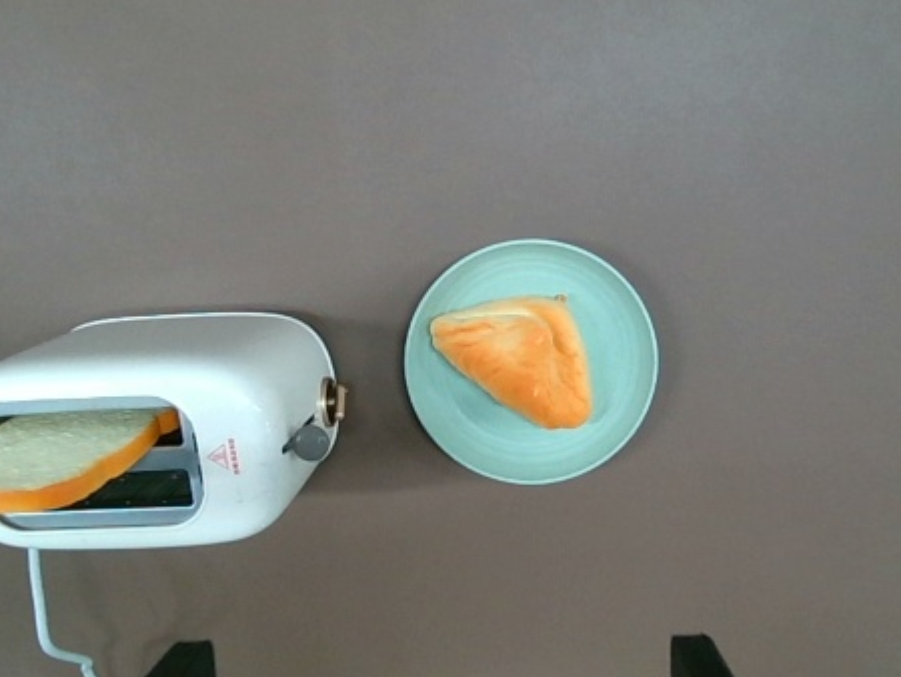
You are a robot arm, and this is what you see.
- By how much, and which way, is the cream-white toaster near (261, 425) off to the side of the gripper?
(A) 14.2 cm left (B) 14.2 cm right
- A
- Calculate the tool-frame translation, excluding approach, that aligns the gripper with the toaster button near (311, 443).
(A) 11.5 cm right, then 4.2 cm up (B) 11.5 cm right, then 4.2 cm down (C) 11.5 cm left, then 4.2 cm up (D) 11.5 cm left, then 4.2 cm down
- D
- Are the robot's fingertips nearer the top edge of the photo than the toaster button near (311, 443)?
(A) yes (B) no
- B
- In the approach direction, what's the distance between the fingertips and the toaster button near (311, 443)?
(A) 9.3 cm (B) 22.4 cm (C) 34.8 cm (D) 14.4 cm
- C
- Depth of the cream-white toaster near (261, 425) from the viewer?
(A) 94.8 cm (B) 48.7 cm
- B
